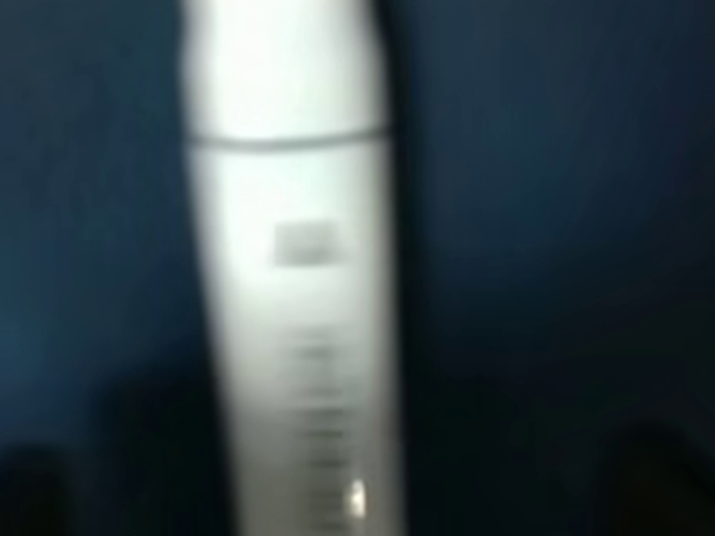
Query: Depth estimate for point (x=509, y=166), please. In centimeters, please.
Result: Around 13.0cm.
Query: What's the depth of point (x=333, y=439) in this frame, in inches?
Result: Maybe 4.8in.
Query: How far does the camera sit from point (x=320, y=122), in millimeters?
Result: Point (x=320, y=122) sits about 112mm away.
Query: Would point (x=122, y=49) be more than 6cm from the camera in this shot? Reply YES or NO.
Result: YES.
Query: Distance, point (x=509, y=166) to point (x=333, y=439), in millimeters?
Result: roughly 32mm
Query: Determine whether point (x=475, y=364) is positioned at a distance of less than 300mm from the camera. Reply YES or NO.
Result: YES.
